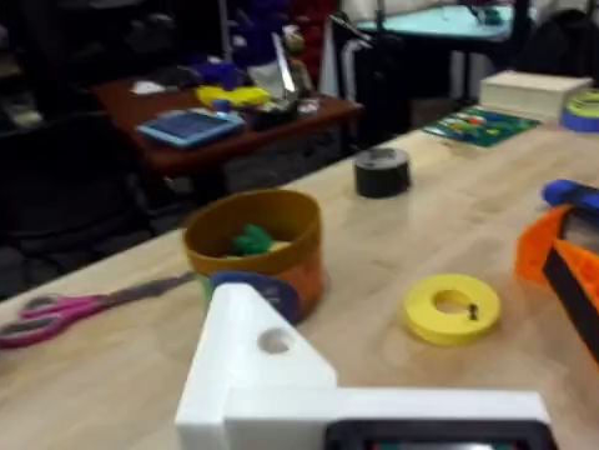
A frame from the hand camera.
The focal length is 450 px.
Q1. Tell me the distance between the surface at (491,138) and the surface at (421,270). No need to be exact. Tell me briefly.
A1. The distance is about 42cm.

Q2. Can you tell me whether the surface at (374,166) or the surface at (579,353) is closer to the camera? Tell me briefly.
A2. The surface at (579,353) is closest.

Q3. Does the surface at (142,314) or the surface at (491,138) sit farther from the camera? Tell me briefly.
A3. Farther: the surface at (491,138)

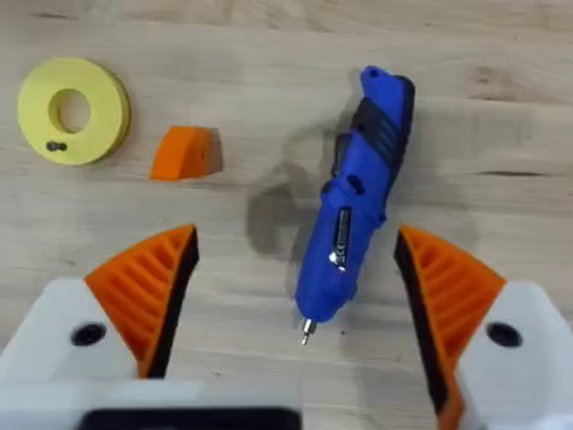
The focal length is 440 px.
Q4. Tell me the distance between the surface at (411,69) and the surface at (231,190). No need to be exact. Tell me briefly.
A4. The distance is about 18cm.

